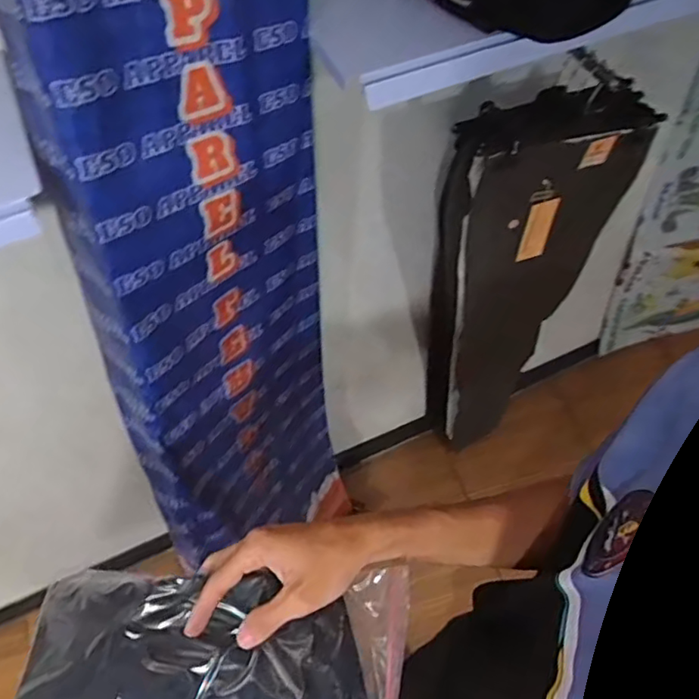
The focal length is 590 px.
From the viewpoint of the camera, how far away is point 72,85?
0.558 meters

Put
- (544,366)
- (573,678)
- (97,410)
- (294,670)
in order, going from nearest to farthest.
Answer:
(573,678) → (294,670) → (97,410) → (544,366)

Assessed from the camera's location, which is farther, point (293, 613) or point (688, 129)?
point (688, 129)

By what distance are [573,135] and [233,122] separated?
1.661 feet

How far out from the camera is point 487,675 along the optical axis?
0.453 meters

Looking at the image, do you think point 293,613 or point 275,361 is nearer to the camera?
point 293,613

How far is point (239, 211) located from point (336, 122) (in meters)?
0.244

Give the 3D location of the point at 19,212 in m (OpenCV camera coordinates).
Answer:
(-0.338, -0.140, 0.601)

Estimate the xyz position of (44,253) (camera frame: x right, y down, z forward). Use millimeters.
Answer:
(-513, -162, 988)

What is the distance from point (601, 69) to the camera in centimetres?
81.4

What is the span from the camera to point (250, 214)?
2.701 ft

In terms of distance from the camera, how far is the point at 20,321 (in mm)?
1073

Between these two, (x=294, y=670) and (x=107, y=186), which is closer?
(x=294, y=670)

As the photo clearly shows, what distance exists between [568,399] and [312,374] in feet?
2.992

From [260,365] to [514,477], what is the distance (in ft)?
3.295

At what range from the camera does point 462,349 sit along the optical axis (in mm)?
1362

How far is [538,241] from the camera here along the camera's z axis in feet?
3.410

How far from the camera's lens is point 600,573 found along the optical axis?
1.012 ft

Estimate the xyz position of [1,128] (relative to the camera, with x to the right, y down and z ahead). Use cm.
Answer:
(-46.2, -29.4, 78.1)

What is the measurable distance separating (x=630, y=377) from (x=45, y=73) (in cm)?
172.6

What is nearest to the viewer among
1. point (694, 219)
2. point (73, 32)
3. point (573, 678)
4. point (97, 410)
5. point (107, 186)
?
point (573, 678)

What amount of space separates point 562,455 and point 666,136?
90.5cm

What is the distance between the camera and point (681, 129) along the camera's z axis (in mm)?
1327
